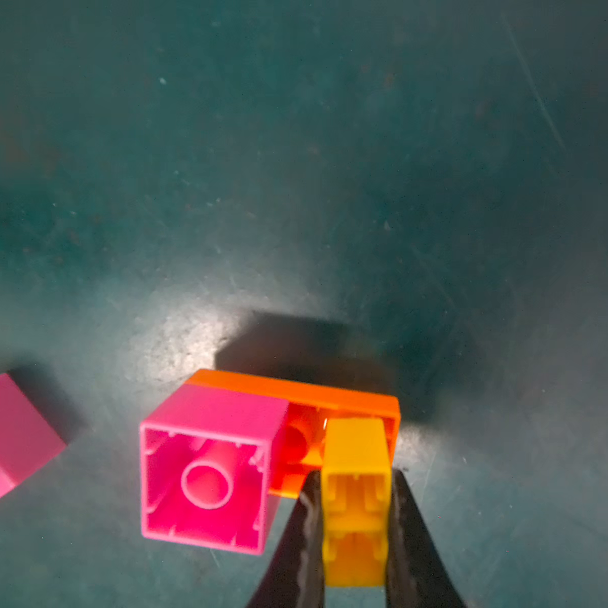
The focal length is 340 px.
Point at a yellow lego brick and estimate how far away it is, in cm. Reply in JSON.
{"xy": [356, 469], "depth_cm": 7.3}
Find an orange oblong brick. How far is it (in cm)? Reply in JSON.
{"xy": [316, 404], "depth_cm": 9.8}
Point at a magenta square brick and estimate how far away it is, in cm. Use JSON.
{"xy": [208, 435], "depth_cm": 8.0}
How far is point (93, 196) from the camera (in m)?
0.106
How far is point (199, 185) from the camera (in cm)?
10.3
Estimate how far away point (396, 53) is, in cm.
9.4
